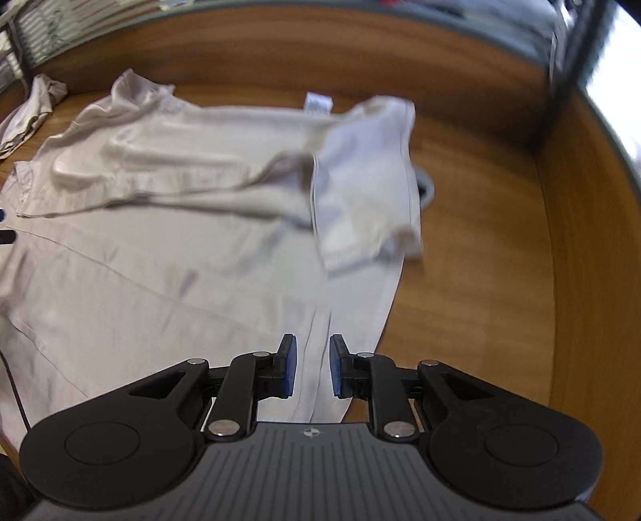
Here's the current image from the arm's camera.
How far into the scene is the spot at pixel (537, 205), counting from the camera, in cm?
Its depth is about 26.8 centimeters.
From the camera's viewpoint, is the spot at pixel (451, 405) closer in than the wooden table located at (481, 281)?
Yes.
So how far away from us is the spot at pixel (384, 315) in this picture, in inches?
The camera is 8.9 inches from the spot at pixel (384, 315).
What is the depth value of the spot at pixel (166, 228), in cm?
Approximately 27.6 centimeters.
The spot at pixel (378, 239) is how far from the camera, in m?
Depth: 0.250 meters.
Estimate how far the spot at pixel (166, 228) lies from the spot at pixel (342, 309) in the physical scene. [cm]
19.1 centimeters
